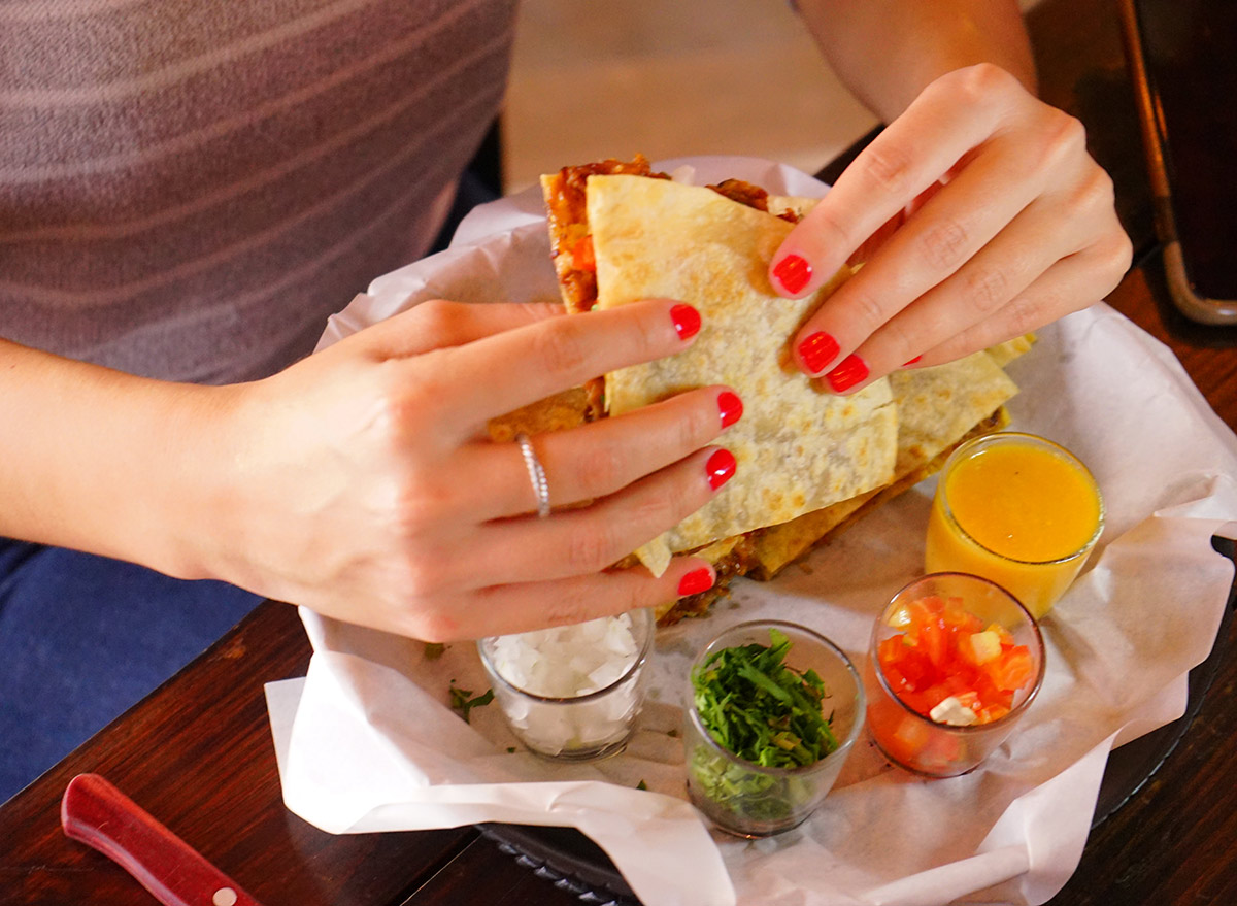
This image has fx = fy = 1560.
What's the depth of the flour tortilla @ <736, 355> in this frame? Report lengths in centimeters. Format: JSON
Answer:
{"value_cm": 43.1}
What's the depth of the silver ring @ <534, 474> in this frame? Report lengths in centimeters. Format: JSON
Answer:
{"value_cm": 37.2}
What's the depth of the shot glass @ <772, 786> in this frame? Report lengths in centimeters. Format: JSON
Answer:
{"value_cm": 41.9}
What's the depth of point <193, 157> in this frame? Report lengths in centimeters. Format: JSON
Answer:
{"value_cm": 47.8}
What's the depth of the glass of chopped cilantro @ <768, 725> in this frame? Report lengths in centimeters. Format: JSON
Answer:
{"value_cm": 43.4}
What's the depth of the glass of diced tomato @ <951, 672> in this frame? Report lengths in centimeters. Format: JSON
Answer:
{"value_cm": 45.3}
